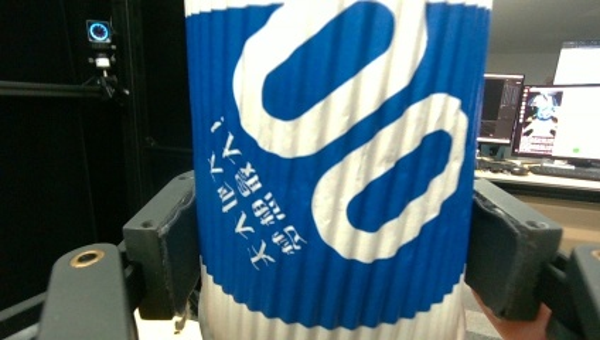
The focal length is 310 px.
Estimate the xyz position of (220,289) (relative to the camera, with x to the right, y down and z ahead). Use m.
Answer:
(-0.017, 0.025, 0.064)

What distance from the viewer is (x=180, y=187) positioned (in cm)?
8.2

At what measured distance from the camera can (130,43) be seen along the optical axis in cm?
113.4

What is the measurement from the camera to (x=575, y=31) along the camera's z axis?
3.345 m

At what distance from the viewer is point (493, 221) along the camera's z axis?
0.229ft

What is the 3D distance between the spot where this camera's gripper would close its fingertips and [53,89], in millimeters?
1189

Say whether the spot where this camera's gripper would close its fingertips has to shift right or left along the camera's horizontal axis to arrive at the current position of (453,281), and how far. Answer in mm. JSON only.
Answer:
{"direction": "right", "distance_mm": 22}

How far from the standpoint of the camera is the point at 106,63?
3.630ft

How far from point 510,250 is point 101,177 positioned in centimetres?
140.6

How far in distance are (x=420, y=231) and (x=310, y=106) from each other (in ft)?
0.098

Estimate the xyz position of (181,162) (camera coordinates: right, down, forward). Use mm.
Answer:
(-489, -31, 1282)

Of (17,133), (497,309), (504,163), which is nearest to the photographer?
(497,309)

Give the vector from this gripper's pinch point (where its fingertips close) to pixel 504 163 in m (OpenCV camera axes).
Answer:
(0.948, -0.034, 1.311)

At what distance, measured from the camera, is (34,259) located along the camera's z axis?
3.323 ft

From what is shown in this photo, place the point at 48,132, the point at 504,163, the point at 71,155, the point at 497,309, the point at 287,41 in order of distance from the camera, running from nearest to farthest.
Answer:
the point at 287,41, the point at 497,309, the point at 48,132, the point at 71,155, the point at 504,163

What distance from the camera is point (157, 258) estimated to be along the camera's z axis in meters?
0.065

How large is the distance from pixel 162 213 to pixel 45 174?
4.062 feet

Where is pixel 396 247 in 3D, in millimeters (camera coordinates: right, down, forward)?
(17, 14, 55)

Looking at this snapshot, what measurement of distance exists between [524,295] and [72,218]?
1.384m

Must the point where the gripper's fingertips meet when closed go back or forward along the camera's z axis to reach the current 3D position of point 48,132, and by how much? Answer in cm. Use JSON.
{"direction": "forward", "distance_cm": 88.0}

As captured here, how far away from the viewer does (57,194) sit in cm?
105.3

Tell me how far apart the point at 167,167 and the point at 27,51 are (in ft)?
1.907

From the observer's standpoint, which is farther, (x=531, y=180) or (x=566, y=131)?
(x=566, y=131)

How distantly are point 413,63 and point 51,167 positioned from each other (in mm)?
1291

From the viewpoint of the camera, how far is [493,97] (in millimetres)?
1559

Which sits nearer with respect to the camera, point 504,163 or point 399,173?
point 399,173

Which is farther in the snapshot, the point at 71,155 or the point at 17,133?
the point at 71,155
